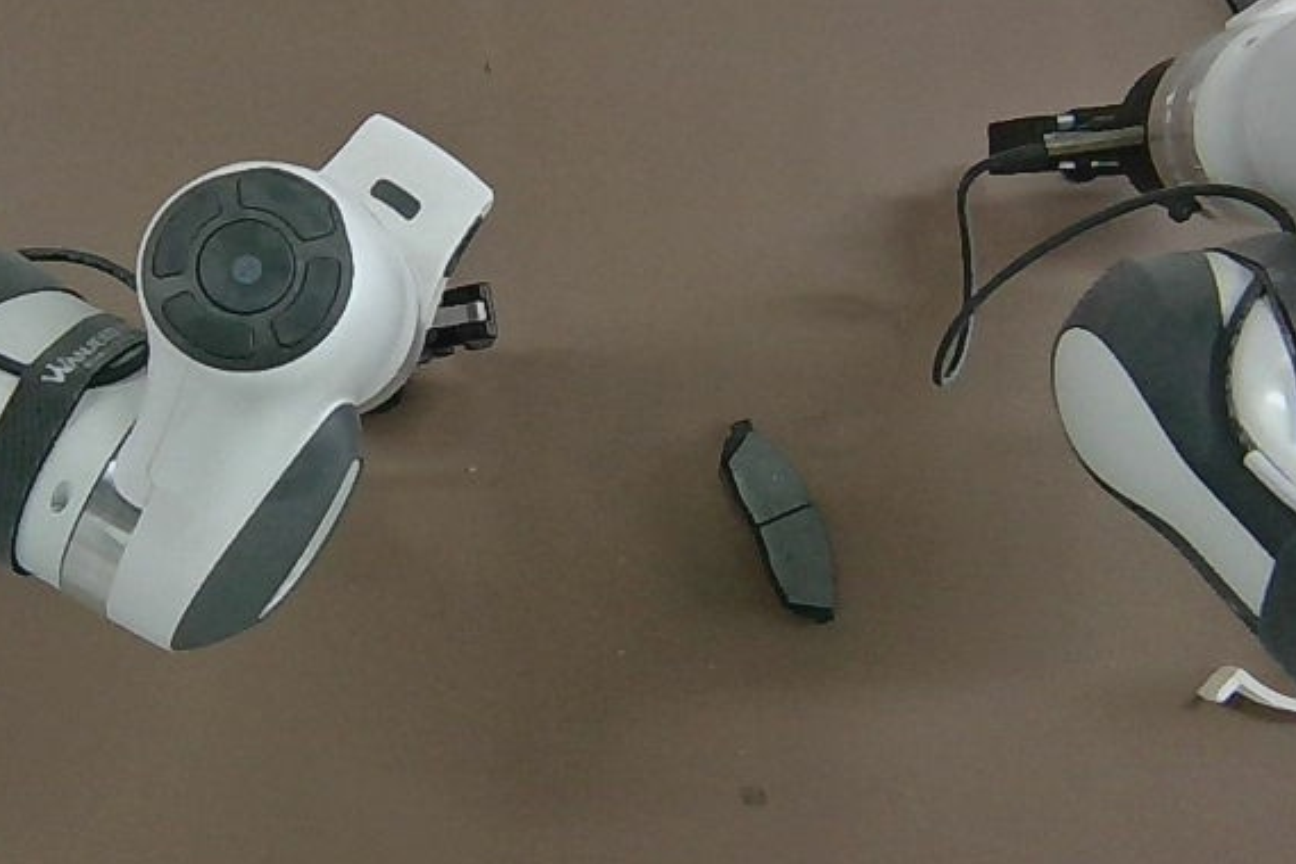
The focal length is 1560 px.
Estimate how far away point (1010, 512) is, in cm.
87.2
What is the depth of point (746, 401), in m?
0.884
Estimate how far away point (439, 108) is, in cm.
89.7
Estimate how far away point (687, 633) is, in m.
0.859
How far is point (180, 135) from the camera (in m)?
0.896
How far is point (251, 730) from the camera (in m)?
0.851
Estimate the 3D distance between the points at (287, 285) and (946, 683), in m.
0.512
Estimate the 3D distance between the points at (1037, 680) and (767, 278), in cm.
26.8
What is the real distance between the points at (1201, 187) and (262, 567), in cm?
42.2
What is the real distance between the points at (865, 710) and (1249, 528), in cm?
36.6
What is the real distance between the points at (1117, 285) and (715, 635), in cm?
34.6
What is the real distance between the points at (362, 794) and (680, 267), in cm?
34.3
